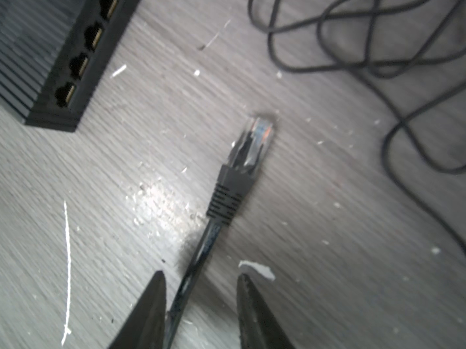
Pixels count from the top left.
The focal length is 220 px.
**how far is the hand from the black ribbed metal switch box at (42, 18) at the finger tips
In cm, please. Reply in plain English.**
Around 12.6 centimetres, I'd say.

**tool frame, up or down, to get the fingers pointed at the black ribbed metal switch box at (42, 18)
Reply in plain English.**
Move up.

